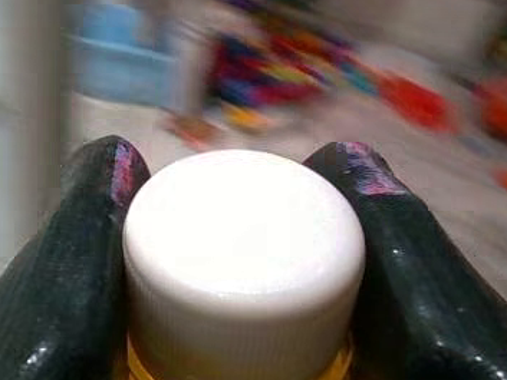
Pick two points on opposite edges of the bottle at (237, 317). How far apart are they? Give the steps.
Real size ≈ 2.5 cm
Edges: (130, 317), (349, 318)
Size in the image = √((349 - 130)² + (318 - 317)²) = 219 px
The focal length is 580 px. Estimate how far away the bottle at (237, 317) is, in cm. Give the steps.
Depth = focal length · real size / size in the image = 580 · 2.5 / 219 = 6.6 cm
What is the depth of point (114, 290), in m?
0.063
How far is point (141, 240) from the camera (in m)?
0.067
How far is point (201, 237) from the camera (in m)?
0.067
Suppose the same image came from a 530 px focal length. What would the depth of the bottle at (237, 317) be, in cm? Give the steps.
Depth = focal length · real size / size in the image = 530 · 2.5 / 219 = 6.1 cm
